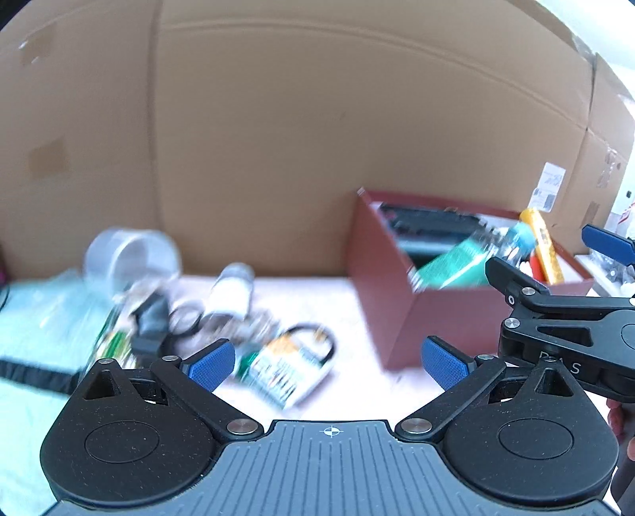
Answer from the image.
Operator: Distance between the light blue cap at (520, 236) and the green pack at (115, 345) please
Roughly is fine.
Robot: 15 inches or so.
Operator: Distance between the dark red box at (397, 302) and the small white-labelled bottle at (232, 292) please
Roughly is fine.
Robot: 6 inches or so.
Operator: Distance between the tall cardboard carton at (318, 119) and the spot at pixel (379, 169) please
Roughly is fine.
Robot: 4 inches or so.
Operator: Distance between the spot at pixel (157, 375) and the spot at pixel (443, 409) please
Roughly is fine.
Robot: 3 inches or so.
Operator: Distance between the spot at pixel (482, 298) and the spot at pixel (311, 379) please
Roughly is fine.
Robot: 6 inches or so.
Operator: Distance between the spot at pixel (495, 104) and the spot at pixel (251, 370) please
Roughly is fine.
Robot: 16 inches or so.
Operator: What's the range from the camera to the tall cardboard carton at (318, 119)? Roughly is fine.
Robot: Somewhere near 11 inches.
